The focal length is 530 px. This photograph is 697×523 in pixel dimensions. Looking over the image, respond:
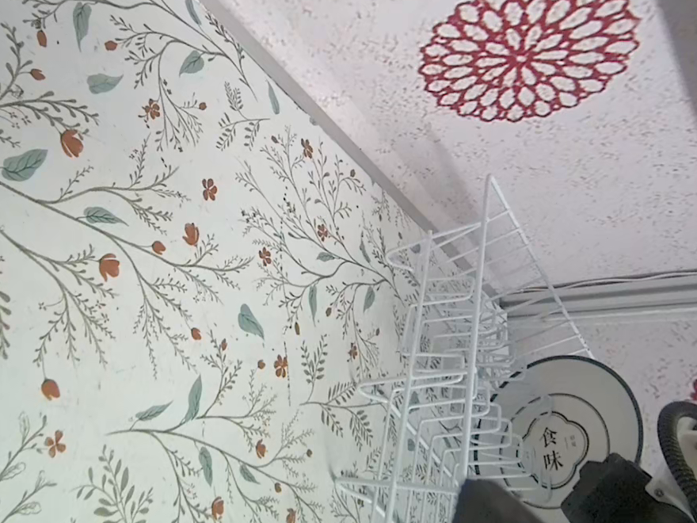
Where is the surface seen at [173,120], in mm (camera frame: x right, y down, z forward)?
(-127, -96, 364)

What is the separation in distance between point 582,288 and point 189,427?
2.335 ft

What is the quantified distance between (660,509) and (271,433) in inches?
11.73

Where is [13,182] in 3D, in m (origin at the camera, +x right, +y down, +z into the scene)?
(-0.182, -0.039, 0.254)

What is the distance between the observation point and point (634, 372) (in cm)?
86.4

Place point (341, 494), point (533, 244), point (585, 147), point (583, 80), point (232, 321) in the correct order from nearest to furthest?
1. point (232, 321)
2. point (341, 494)
3. point (583, 80)
4. point (585, 147)
5. point (533, 244)

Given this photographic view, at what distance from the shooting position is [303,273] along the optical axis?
1.551 ft

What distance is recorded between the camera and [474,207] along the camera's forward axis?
0.758 meters

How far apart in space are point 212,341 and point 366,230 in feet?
0.827

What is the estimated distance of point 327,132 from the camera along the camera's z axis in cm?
56.4

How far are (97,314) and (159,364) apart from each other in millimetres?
55

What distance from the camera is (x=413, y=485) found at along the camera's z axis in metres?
0.509

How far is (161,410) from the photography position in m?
0.324

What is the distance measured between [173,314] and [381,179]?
37.2cm

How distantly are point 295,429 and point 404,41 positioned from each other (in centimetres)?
34.0

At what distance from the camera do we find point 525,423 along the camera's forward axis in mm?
684

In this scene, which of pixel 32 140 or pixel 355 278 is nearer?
pixel 32 140

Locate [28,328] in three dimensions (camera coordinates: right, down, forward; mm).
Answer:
(-168, 35, 254)

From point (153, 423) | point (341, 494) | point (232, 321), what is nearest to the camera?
point (153, 423)

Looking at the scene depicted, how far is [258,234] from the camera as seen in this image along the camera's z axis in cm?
42.8

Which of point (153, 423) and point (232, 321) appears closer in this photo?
point (153, 423)

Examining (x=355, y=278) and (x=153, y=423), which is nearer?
(x=153, y=423)

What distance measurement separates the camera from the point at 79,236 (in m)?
0.287
